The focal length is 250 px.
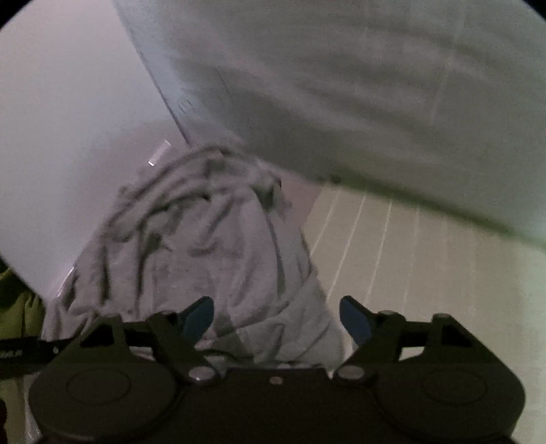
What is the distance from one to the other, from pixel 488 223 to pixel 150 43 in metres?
0.52

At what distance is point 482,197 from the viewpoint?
19.8cm

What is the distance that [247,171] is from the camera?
242mm

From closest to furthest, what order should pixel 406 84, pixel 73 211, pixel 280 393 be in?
1. pixel 280 393
2. pixel 406 84
3. pixel 73 211

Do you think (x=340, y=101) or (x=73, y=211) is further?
(x=73, y=211)

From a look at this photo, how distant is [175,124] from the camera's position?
40.2cm

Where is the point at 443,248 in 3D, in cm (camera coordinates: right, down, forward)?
(17.9, 1.2, 23.8)

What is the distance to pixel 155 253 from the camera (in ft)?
0.59

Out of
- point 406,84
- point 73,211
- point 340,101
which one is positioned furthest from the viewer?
point 73,211

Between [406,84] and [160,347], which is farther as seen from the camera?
[406,84]

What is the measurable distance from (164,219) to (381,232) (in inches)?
8.82

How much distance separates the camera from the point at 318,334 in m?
0.17

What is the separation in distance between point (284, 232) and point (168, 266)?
0.09 m

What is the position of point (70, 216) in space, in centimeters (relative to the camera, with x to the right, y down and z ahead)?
(-30.1, -3.1, 27.6)

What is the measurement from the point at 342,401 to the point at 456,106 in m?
0.21

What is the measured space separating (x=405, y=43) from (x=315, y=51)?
8.1 centimetres

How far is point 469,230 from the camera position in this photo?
243 mm

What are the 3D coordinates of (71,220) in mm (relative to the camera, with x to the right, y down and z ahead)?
(-300, -24, 277)

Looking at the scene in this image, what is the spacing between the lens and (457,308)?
0.19 m

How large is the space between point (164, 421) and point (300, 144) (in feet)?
0.99

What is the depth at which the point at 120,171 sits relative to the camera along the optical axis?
334 mm

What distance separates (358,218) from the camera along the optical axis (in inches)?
11.69

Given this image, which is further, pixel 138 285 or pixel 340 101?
pixel 340 101
